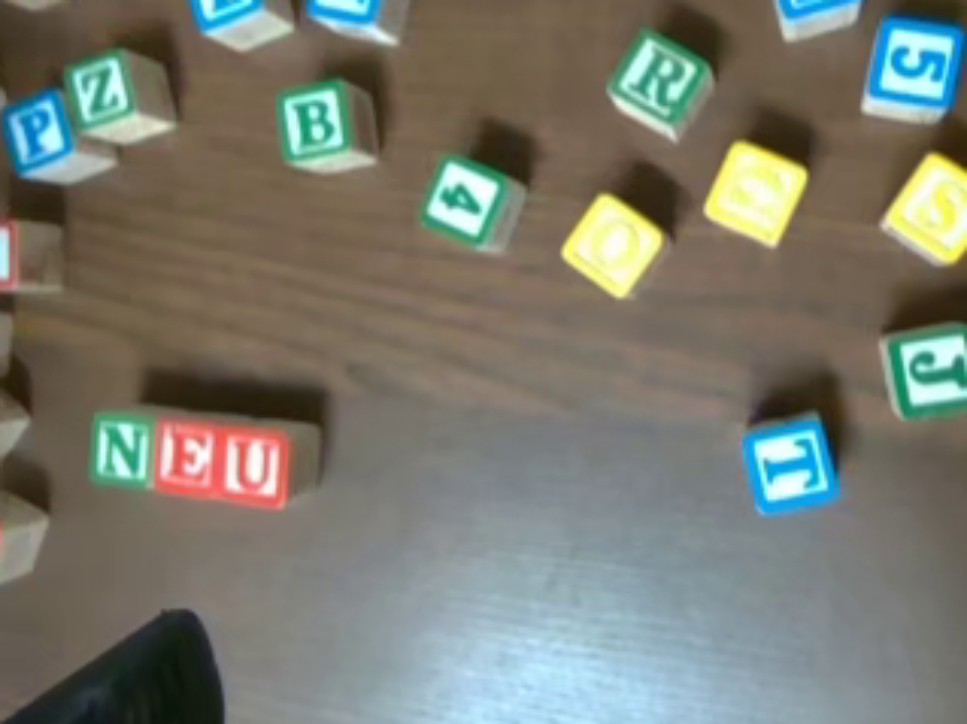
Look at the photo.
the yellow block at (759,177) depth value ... 36.4 centimeters
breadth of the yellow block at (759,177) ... 2.9 centimeters
